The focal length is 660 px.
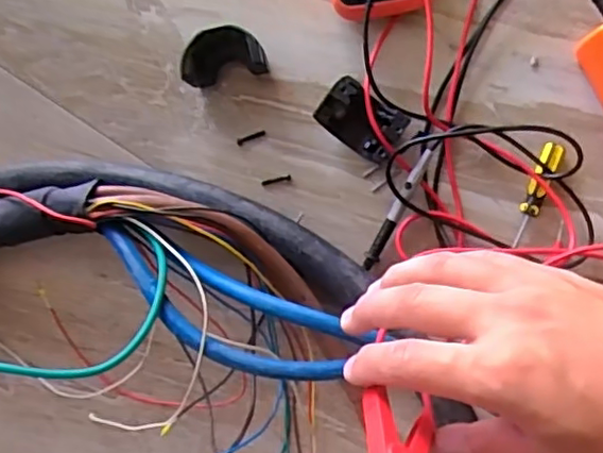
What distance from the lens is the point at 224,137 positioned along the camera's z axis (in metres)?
0.50

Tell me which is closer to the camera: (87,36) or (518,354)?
(518,354)

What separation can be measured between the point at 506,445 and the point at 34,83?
435 millimetres

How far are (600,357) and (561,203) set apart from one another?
0.23 m

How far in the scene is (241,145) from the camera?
50.2cm

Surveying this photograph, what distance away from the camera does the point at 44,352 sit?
521 millimetres

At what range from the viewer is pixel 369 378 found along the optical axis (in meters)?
0.28

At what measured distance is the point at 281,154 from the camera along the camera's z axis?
49.9cm

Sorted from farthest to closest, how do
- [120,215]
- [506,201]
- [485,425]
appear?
1. [506,201]
2. [120,215]
3. [485,425]

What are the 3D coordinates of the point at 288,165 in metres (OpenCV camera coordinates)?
(-0.010, -0.046, 0.498)

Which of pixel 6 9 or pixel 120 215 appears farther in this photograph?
pixel 6 9

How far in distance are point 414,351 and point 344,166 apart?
0.24 meters

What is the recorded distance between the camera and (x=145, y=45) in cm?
51.2

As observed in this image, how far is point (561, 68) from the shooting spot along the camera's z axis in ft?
1.55

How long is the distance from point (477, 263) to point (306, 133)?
0.23 meters

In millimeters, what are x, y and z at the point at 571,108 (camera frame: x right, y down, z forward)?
(195, -85, 469)

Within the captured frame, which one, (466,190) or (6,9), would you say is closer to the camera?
(466,190)

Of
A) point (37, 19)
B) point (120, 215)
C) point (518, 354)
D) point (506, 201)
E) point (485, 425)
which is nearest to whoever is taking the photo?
point (518, 354)

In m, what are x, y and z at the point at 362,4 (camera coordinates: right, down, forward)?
(0.042, -0.153, 0.458)

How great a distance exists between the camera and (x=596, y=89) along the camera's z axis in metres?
0.46

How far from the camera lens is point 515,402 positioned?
9.63 inches

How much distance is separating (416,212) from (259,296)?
0.438ft

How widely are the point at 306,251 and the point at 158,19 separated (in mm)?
214
